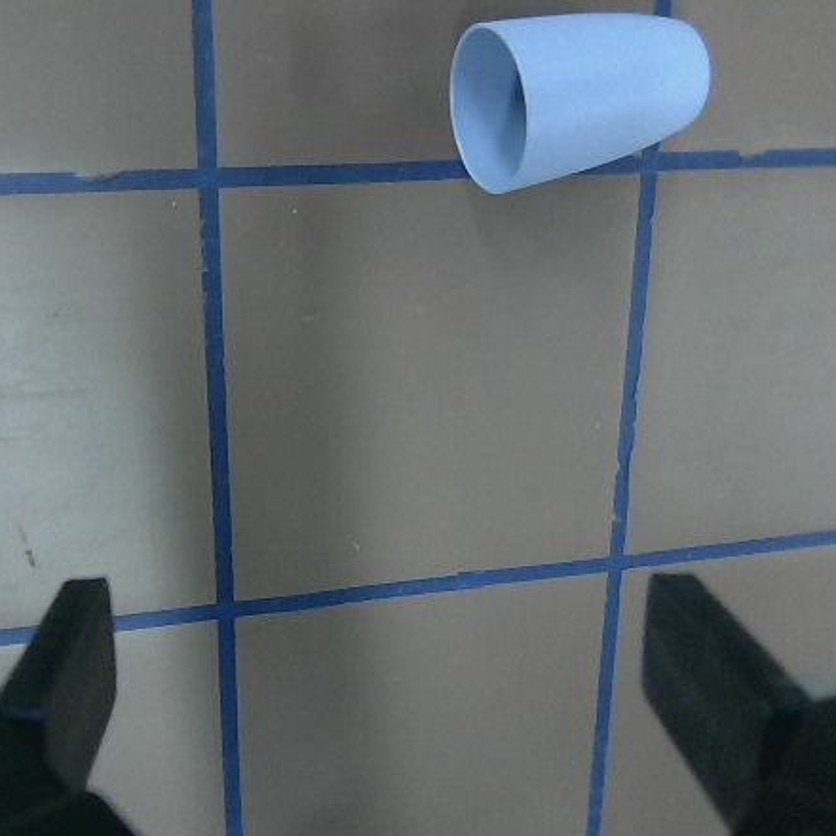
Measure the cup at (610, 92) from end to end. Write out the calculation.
True size ~ 12.1 cm
Edge pixels: (451, 112), (709, 80)
Apparent size = sqrt((709 - 451)**2 + (112 - 80)**2) = 260 px
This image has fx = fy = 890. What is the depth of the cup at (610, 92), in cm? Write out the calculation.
Depth = focal length * true size / apparent size = 890 * 12.1 / 260 = 41.4 cm
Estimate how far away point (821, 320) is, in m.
0.53
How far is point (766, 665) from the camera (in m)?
0.11
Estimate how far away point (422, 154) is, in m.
0.46
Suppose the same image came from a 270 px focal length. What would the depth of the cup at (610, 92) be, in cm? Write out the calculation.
Depth = focal length * true size / apparent size = 270 * 12.1 / 260 = 12.6 cm
